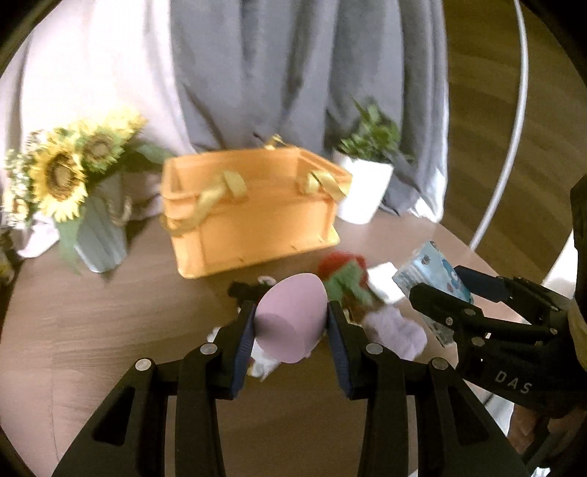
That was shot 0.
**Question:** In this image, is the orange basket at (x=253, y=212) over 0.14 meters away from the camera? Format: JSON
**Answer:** {"result": true}

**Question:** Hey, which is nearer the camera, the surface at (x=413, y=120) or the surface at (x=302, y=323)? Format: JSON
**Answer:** {"result": "surface at (x=302, y=323)"}

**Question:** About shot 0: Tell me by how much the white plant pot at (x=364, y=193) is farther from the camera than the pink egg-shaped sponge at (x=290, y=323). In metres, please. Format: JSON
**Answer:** {"result_m": 0.359}

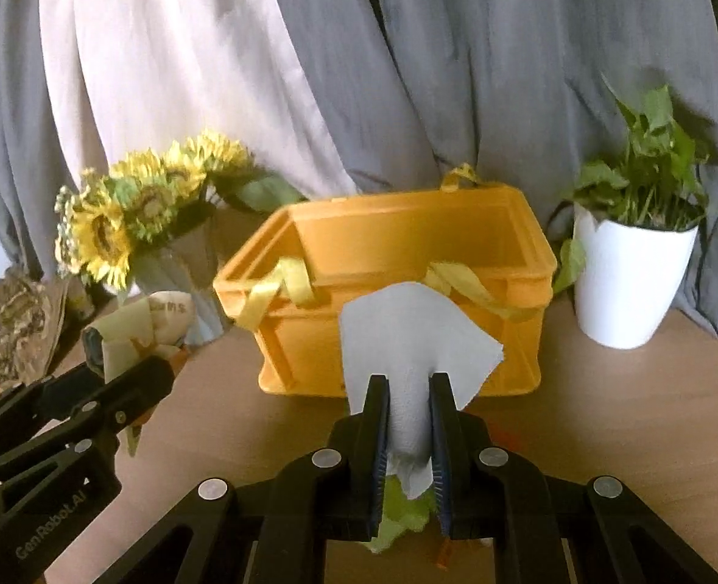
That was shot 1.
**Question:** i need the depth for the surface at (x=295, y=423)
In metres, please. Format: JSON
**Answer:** {"result_m": 0.352}

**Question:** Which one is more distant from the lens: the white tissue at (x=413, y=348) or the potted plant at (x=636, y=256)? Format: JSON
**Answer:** {"result": "potted plant"}

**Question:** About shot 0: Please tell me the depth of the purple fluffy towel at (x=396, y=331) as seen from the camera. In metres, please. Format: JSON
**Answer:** {"result_m": 0.234}

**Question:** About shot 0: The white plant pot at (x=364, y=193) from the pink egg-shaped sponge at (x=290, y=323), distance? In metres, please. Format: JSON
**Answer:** {"result_m": 0.420}

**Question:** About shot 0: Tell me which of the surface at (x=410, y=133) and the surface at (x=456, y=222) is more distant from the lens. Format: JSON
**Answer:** {"result": "surface at (x=456, y=222)"}

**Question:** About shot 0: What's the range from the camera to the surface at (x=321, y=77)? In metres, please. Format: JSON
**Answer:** {"result_m": 0.365}

